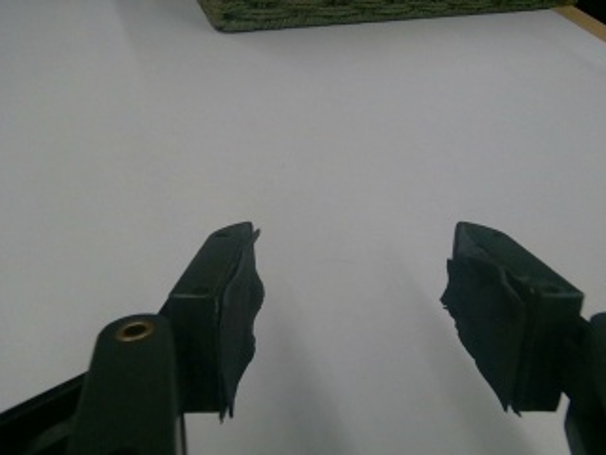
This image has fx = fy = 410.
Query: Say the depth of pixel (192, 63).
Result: ~10.3 inches
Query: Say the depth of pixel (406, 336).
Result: ~6.2 inches
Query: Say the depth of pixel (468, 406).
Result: ~5.6 inches
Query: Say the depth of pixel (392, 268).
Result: ~7.0 inches
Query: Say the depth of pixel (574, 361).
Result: ~2.6 inches
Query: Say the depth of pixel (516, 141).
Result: ~9.9 inches
